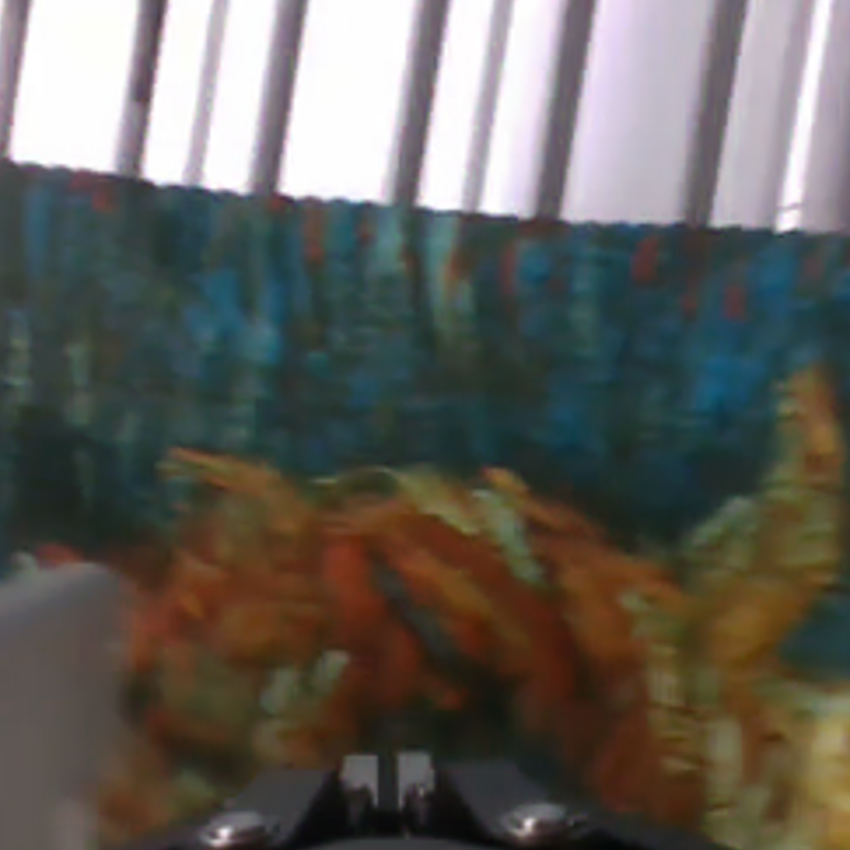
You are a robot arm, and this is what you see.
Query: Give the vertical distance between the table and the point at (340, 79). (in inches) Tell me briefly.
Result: Measured up from the table, the point at (340, 79) is at 0.0 inches.
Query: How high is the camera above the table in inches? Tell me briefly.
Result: The camera is 16.7 inches above the table.
